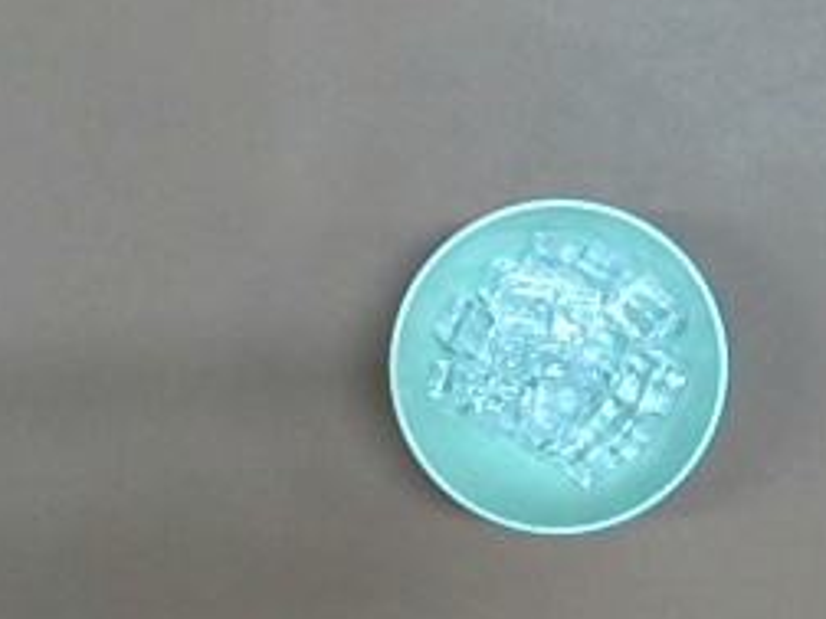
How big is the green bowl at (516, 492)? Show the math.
True size ≈ 13.7 cm
Opposite edges: (391, 366), (726, 366)
Size in pixels = 726 - 391 = 335 px
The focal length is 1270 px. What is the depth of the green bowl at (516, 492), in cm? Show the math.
Depth = focal length · true size / size in pixels = 1270 · 13.7 / 335 = 51.9 cm
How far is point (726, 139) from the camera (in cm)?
54.3
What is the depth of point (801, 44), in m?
0.538
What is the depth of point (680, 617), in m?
0.573
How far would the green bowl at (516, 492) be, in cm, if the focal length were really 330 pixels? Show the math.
Depth = focal length · true size / size in pixels = 330 · 13.7 / 335 = 13.5 cm
